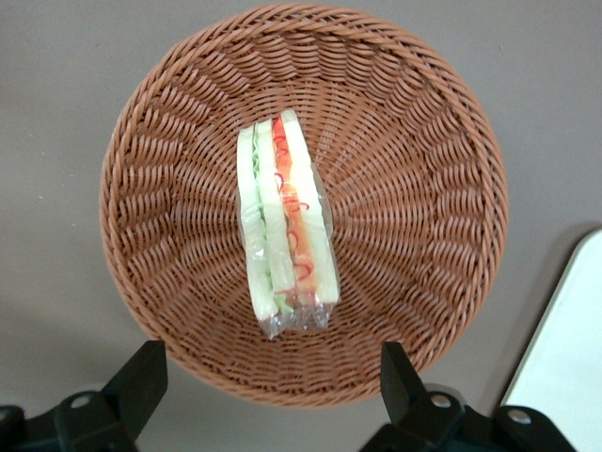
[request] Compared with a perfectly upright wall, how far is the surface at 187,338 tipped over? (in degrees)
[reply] 31
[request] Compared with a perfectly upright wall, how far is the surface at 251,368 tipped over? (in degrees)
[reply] 35
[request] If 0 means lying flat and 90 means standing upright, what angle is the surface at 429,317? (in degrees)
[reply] 60
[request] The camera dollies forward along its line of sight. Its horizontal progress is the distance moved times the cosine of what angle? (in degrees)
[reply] 79
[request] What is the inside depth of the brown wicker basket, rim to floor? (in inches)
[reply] 1.8
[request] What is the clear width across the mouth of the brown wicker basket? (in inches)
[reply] 10.7
